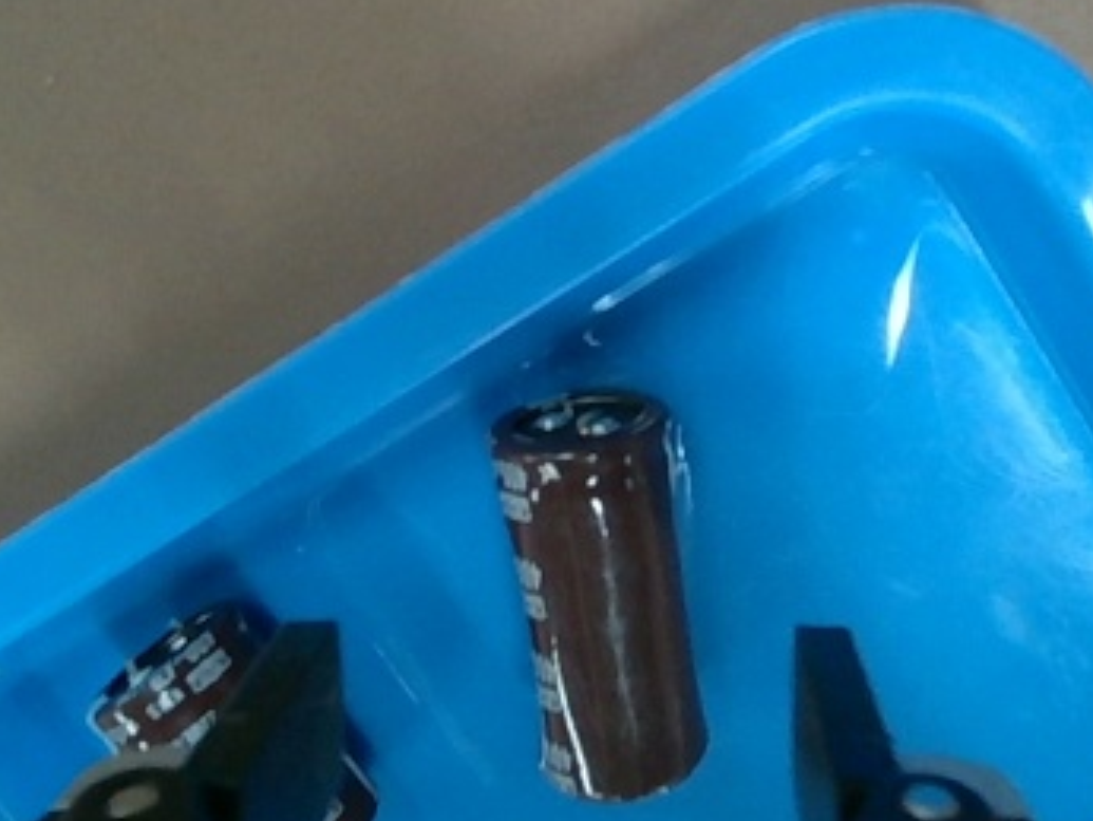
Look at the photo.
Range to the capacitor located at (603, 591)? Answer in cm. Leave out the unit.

18.9

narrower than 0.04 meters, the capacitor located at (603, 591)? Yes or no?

Yes

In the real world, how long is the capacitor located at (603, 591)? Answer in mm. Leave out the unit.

65

